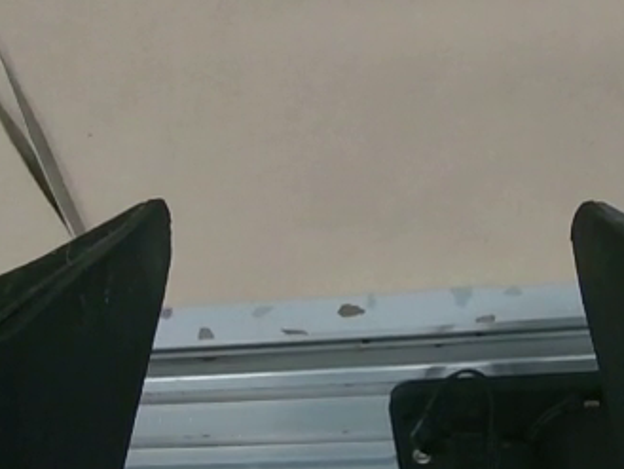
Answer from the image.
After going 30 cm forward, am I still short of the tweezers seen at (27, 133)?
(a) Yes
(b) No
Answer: (b)
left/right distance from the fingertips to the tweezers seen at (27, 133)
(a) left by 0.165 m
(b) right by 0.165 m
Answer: (a)
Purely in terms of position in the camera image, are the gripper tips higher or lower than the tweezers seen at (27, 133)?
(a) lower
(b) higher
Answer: (a)
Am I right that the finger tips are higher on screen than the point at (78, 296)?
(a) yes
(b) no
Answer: (a)
